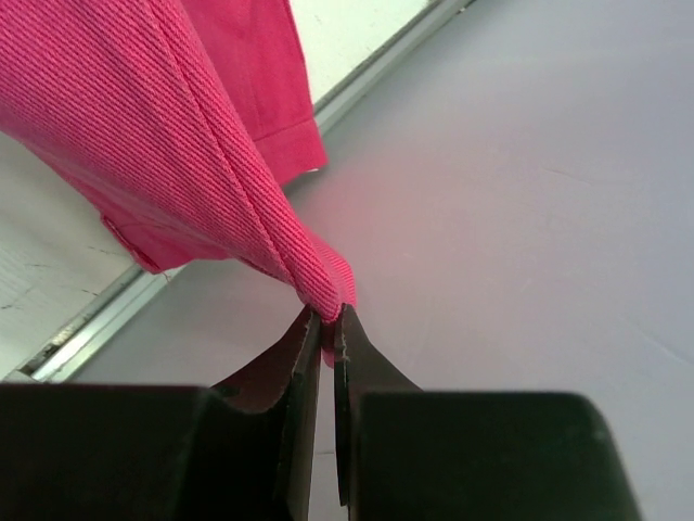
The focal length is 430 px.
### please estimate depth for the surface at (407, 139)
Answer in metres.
Looks like 0.325 m.

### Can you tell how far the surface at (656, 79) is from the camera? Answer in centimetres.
Estimated at 23.7 cm.

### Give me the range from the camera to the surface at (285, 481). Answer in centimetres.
I'd say 6.1 cm.

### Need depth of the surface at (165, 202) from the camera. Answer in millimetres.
Its depth is about 117 mm.

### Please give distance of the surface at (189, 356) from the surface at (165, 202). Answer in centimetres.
It comes to 18.0 cm.

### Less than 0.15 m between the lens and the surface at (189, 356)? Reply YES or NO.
NO

